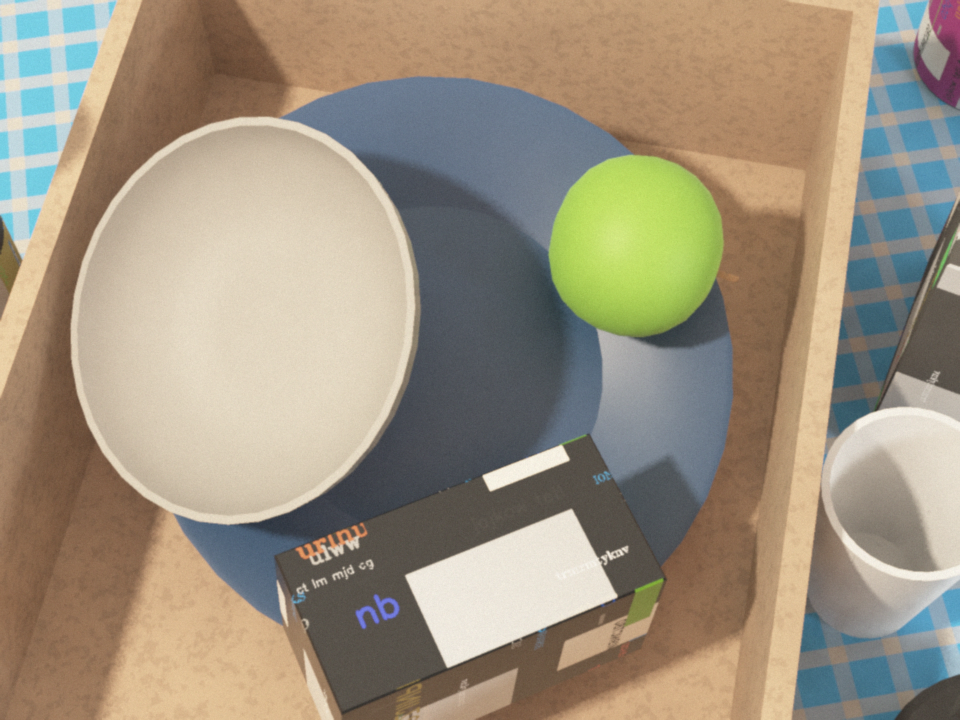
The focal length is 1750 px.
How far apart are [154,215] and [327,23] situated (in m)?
0.155

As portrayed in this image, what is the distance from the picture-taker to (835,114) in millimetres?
696

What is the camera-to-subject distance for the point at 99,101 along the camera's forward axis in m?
0.680

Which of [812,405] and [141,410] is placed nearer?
[812,405]

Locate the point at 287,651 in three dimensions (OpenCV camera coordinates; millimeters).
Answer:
(-77, 117, 702)

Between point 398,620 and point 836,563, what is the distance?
169mm

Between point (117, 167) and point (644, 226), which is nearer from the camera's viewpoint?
point (644, 226)

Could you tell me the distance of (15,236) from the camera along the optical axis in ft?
2.599

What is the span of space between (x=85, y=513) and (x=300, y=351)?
0.141 m

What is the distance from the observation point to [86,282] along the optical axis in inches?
25.94

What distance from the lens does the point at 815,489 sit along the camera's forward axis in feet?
1.988

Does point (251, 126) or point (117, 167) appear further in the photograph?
point (117, 167)

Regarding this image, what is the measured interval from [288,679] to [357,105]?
0.756 feet

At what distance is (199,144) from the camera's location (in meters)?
0.646

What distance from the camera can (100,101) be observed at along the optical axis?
680 millimetres

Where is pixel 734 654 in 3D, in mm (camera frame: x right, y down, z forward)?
(102, 118, 700)

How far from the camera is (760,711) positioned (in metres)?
0.576

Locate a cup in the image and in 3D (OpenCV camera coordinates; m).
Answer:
(889, 518), at (0.166, 0.064, 0.707)
